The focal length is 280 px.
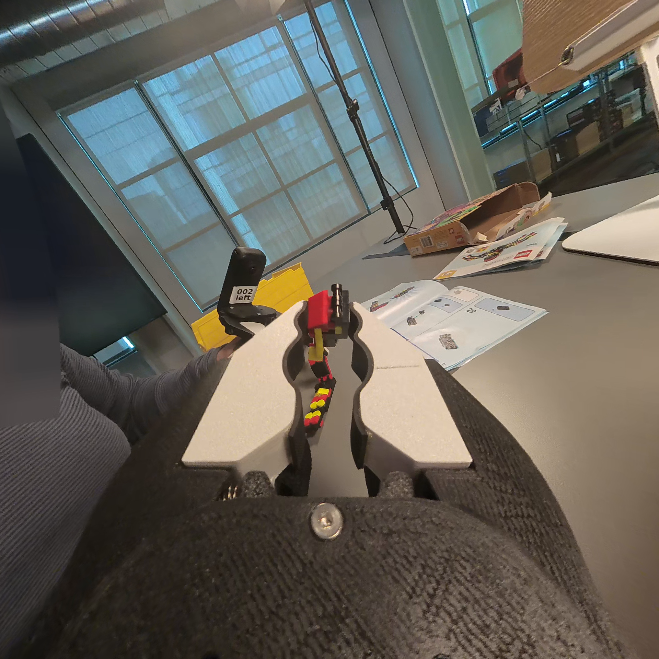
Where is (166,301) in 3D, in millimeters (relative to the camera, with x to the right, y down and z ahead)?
(-1653, -283, 2800)

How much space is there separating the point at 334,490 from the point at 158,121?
3.588 meters

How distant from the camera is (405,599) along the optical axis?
0.041m

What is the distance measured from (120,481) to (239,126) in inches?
140.91

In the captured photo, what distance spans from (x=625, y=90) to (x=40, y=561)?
18.947ft

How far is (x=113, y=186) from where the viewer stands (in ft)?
8.568

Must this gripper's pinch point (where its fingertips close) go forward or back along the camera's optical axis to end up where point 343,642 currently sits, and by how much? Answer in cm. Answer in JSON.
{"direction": "back", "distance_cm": 11.5}

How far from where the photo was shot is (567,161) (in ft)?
10.378

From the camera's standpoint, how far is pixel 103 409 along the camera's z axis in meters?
0.407

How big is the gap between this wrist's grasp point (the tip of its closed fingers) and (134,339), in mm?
3026

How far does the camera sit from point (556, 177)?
3241 mm

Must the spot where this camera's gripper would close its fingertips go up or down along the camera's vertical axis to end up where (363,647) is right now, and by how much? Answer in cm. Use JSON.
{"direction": "down", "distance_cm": 5.7}

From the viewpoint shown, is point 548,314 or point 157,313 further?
point 157,313

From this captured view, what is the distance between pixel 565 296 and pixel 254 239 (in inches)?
123.99

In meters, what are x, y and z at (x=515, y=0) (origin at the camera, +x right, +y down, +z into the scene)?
(2.248, -3.976, 3.338)

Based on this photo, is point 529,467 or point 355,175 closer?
point 529,467

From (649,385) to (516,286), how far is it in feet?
0.547

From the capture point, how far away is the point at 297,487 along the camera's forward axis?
0.195m

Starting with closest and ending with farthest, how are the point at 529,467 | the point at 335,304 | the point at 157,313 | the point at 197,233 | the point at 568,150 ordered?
1. the point at 529,467
2. the point at 335,304
3. the point at 157,313
4. the point at 197,233
5. the point at 568,150

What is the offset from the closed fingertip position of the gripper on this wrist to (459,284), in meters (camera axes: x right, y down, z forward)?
(0.171, -0.045, 0.209)

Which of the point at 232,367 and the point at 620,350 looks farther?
the point at 620,350

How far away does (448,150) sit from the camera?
9.899ft

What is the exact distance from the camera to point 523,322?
9.15 inches

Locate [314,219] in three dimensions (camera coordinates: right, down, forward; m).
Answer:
(-0.172, -1.272, 3.187)

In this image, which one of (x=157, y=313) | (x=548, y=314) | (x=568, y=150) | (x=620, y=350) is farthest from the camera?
(x=568, y=150)

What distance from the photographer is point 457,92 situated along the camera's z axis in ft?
9.501

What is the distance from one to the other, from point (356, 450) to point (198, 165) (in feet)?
11.331
